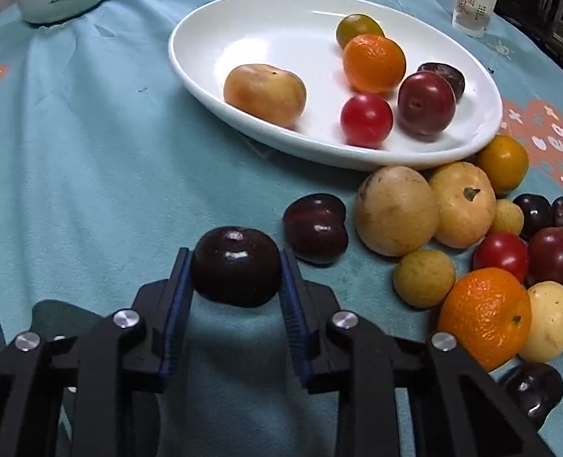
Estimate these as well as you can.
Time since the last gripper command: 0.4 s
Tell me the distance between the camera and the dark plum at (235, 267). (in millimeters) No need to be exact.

109

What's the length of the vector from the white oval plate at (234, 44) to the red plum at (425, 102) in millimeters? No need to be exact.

165

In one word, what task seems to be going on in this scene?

Sorting

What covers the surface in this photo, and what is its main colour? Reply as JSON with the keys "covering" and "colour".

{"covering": "cloth", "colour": "teal blue"}

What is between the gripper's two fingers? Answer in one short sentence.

A dark, round, shiny fruit-like object is between the fingers.

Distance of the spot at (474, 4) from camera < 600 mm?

Yes

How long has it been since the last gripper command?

0.4 seconds

